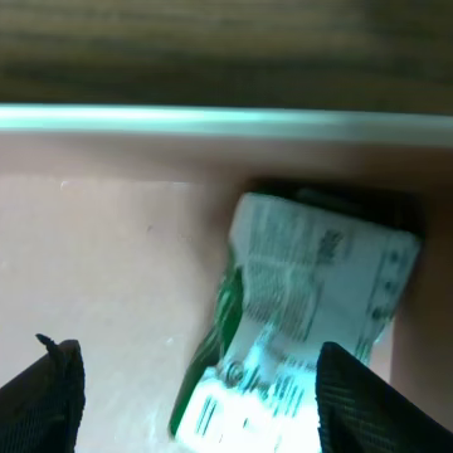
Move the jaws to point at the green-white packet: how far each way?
3.6 cm right / 0.9 cm up
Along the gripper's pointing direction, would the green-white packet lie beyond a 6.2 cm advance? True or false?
false
